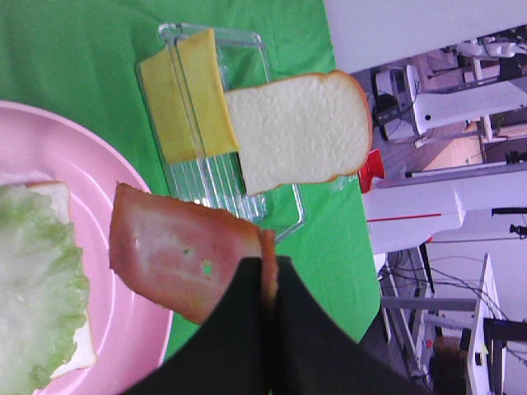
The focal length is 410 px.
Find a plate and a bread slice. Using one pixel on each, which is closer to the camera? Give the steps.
Plate: pixel (44, 147), depth ≈ 23.4 cm
Bread slice: pixel (302, 127), depth ≈ 37.4 cm
Comparison: 23.4 < 37.4
Answer: plate
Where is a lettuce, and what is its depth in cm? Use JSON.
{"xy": [44, 284], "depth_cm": 20.9}
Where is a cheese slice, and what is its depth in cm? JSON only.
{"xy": [198, 57], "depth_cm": 28.5}
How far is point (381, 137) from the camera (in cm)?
305.7
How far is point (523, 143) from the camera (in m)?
3.90
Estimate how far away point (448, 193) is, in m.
1.67
